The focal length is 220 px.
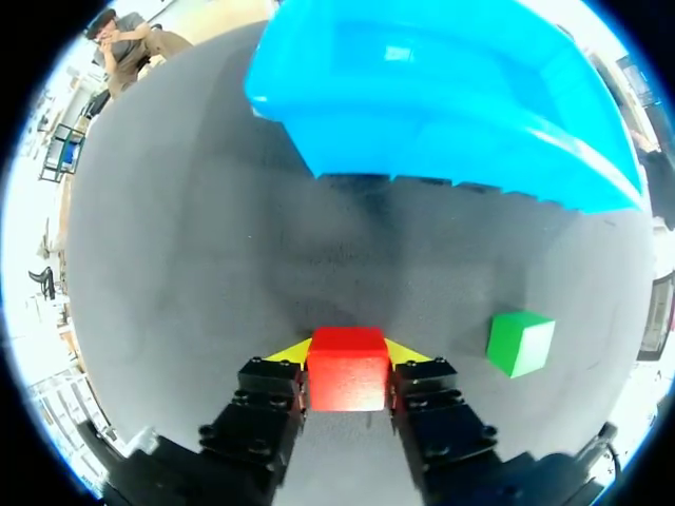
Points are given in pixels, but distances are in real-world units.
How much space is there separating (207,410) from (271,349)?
88 millimetres

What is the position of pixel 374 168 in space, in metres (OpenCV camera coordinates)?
(0.012, -0.040, 0.094)

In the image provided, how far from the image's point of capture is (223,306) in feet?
0.353

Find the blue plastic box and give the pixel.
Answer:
[443, 95]

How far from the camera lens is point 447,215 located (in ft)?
0.342

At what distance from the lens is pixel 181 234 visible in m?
0.106

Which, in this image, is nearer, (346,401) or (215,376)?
(346,401)

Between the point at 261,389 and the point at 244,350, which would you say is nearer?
the point at 261,389

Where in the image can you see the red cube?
(347, 367)

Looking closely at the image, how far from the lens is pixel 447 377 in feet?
0.212

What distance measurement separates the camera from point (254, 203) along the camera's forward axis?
0.106 metres

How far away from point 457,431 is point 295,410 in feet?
0.185

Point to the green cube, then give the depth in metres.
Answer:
(519, 342), 0.080 metres

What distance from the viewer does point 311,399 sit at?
2.92 inches

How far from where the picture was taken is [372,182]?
105mm

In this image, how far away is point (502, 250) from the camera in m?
0.104

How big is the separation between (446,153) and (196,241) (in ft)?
0.432

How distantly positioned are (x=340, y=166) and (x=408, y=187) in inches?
1.41

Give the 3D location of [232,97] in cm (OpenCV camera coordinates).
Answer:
(-7.8, -10.9, 10.6)
